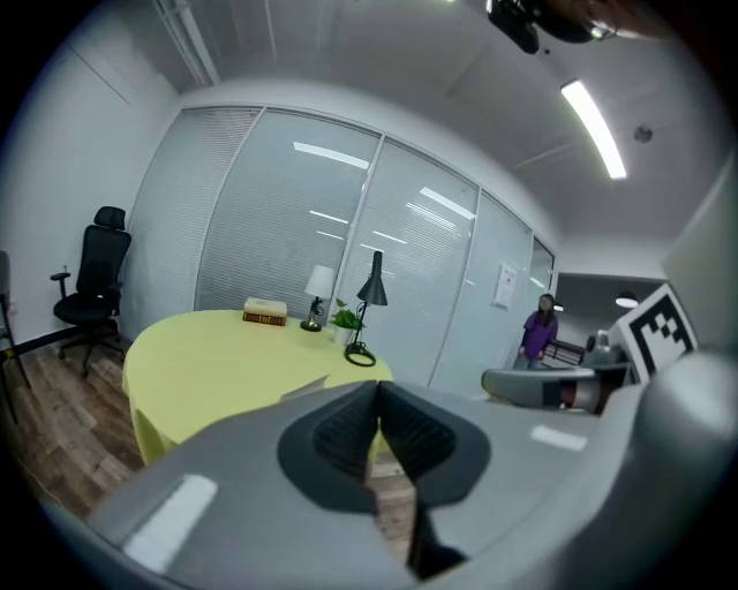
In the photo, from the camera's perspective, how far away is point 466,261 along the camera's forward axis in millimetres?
1545

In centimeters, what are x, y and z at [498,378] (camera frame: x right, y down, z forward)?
(12.2, 8.2, 13.7)

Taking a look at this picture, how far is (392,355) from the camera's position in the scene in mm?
1451

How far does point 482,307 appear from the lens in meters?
1.66

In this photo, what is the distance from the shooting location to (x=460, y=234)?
1504 millimetres

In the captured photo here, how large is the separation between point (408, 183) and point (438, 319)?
1.24 m

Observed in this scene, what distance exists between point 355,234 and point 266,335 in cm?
92.4

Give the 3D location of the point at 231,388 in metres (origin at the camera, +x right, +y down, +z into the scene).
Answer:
(-0.357, 0.240, 0.337)

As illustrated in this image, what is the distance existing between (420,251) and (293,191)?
111.1 centimetres

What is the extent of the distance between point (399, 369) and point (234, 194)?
1989 millimetres

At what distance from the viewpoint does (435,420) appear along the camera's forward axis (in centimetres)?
5.8

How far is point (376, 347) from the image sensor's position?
140.4 centimetres

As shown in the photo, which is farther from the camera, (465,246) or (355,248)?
(465,246)

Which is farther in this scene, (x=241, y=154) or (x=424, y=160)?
(x=424, y=160)

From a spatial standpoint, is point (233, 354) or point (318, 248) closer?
point (233, 354)

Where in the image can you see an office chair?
(91, 281)

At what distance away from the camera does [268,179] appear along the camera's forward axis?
41.77 inches

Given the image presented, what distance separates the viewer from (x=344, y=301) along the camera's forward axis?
4.282 ft
